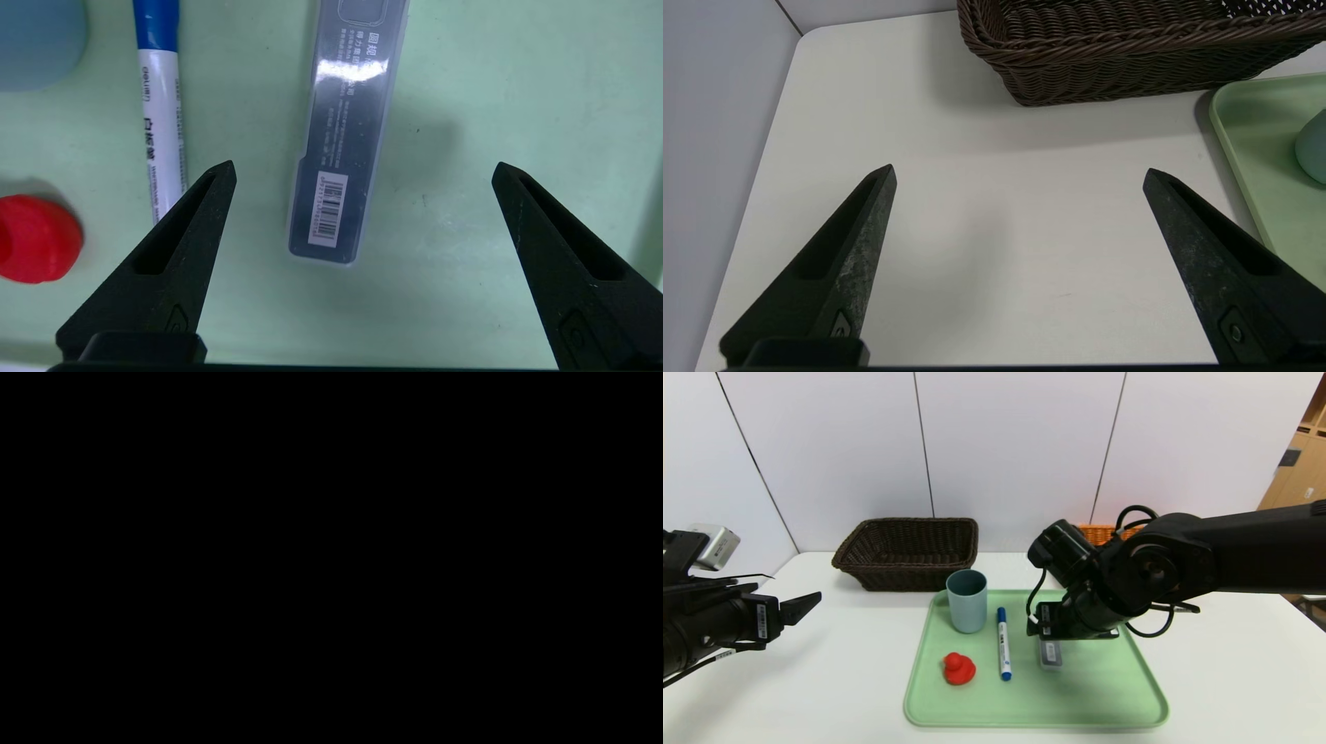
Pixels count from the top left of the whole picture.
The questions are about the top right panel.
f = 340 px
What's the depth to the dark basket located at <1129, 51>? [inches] 8.5 inches
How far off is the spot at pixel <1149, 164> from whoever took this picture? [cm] 28.6 centimetres
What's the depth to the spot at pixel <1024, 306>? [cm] 24.5 centimetres
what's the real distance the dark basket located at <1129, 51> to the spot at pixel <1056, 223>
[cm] 13.6 centimetres
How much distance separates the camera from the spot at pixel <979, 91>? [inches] 13.5 inches
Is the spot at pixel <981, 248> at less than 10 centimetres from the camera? no
